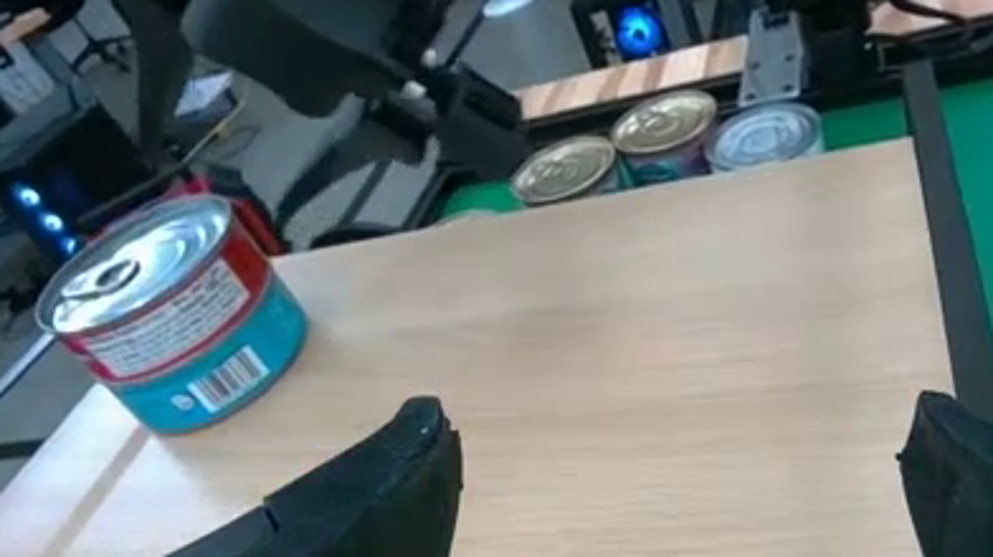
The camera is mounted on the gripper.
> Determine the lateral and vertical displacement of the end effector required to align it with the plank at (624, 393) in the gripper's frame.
Left 0.4 centimetres, down 6.9 centimetres.
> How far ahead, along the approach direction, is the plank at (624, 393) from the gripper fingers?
About 15.2 centimetres.
